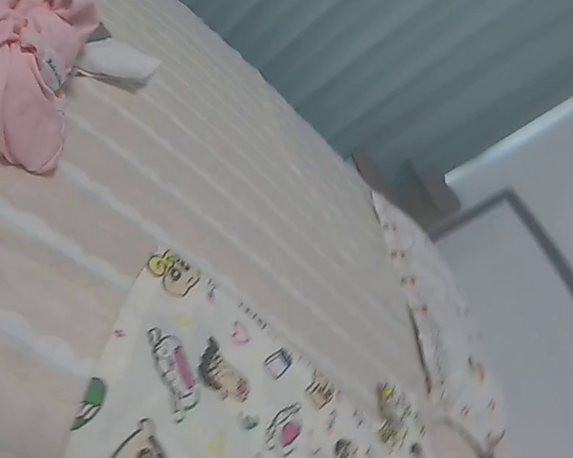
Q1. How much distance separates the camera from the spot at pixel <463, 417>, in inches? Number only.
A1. 29.2

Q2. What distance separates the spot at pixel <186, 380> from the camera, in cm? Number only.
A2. 23.0

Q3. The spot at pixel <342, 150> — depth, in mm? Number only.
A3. 1713

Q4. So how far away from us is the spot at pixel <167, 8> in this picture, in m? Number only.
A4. 0.889

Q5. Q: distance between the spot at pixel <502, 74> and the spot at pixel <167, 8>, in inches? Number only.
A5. 51.5

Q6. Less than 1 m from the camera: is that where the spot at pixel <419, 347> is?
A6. yes

